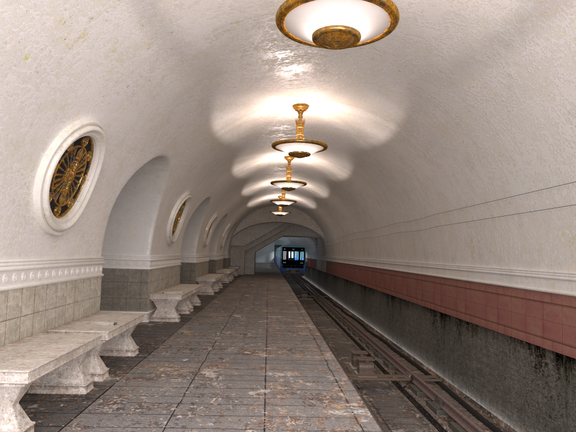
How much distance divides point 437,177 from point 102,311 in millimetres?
6534

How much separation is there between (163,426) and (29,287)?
6.31 ft

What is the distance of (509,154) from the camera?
6.21 meters

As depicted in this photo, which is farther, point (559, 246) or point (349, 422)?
point (559, 246)

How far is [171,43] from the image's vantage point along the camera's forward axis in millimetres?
5143

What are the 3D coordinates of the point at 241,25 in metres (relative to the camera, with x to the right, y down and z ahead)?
(-0.51, -2.11, 5.52)

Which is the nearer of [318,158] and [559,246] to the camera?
[559,246]

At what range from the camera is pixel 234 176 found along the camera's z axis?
1426 centimetres

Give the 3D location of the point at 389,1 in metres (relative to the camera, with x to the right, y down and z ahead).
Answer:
(0.76, -1.61, 3.75)

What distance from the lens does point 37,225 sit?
4.72m

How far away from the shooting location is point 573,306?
5.49 metres

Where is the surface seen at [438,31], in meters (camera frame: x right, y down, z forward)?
(1.60, -1.97, 5.32)

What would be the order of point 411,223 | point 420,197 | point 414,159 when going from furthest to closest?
point 411,223
point 420,197
point 414,159

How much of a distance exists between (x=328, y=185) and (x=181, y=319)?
8.45 m

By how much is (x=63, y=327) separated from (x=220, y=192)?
9742mm

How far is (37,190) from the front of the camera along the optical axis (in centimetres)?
450

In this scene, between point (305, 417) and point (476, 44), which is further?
point (476, 44)

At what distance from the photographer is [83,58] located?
166 inches

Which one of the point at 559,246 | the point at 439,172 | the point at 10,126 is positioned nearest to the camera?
the point at 10,126

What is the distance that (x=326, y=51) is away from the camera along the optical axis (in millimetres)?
6552

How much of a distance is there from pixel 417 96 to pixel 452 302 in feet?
13.2

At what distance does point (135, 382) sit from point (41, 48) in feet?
10.7

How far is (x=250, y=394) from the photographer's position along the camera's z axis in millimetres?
4747
